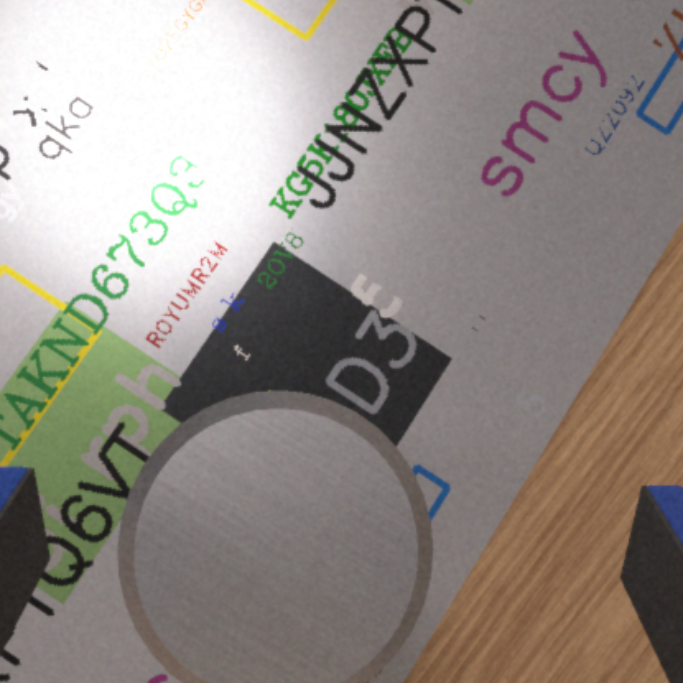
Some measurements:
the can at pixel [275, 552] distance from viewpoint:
152 mm
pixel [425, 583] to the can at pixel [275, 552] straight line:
32 mm
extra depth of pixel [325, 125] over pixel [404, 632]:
139 mm
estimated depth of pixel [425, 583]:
157 mm
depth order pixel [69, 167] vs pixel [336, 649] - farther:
pixel [69, 167]
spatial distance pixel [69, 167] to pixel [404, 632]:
213 mm
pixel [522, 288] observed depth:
293 mm
